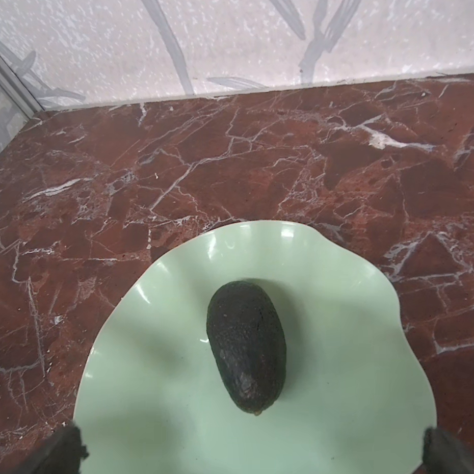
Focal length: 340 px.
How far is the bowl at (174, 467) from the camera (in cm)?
22.1
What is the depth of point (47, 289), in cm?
40.5
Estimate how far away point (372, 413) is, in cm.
20.7
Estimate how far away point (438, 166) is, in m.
0.333
